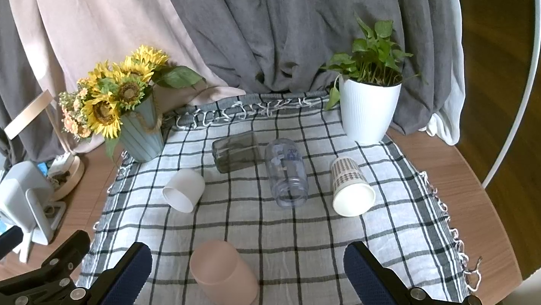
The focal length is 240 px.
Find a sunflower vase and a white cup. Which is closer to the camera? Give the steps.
Sunflower vase: pixel (139, 135), depth ~ 51.2 cm
White cup: pixel (183, 189), depth ~ 40.5 cm
Comparison: 40.5 < 51.2
Answer: white cup
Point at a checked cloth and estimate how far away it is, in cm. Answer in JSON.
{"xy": [282, 250], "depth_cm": 35.6}
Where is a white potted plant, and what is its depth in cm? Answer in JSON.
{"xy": [369, 112], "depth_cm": 42.3}
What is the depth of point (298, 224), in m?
0.385
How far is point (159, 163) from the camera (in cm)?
56.3
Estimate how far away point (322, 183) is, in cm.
43.5
